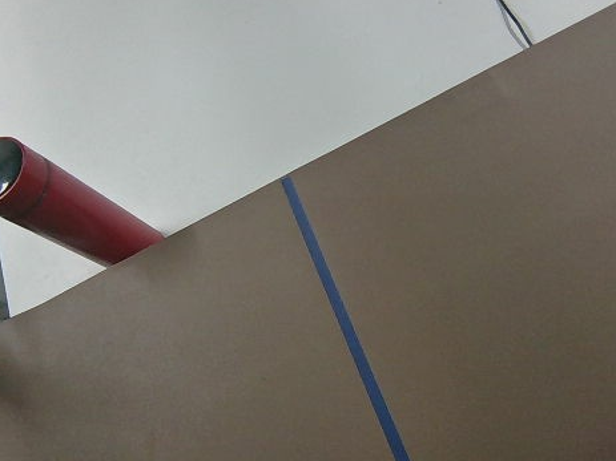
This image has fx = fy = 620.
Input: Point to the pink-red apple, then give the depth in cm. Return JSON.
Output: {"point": null, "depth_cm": null}
